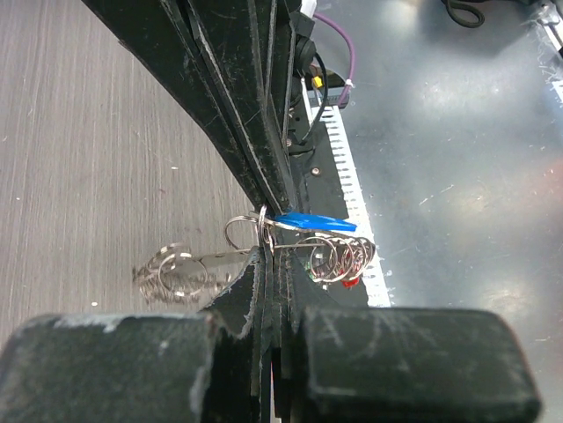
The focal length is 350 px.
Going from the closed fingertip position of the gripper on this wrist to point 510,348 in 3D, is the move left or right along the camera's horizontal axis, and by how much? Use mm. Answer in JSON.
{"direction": "right", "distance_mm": 25}

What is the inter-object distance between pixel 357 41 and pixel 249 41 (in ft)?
1.671

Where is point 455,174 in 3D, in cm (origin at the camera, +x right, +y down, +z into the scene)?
(22.9, -5.1, 45.6)

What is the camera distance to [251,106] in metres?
0.106

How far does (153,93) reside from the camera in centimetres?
49.0

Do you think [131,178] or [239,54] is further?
[131,178]

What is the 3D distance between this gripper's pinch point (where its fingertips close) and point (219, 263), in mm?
268

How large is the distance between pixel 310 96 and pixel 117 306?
0.372m

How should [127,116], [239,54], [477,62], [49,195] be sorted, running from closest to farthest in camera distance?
1. [239,54]
2. [49,195]
3. [127,116]
4. [477,62]

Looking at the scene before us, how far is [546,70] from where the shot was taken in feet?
1.739

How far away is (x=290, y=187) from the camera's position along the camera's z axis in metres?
0.136

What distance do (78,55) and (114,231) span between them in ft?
0.962

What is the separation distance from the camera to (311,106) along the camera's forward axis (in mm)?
493

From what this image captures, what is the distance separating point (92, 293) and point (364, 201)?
338 mm

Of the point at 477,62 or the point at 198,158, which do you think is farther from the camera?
the point at 477,62

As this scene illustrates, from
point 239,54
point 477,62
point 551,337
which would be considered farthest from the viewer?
point 477,62

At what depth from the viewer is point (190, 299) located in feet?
1.284

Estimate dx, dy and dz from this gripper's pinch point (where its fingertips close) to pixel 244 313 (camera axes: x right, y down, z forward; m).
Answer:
(-0.005, 0.004, -0.071)

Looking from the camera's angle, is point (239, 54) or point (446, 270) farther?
point (446, 270)

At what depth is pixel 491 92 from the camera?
510 millimetres

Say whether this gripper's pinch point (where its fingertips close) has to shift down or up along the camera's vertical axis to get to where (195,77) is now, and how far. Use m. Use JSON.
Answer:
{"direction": "up", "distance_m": 0.058}

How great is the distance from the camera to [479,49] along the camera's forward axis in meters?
0.539

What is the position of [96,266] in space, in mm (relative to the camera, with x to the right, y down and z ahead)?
(-215, 61, 397)

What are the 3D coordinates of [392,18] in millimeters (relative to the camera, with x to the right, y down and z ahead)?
(180, -318, 558)

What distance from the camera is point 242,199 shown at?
1.426ft

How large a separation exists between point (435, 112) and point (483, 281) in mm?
242

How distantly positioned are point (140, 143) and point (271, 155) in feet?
1.301
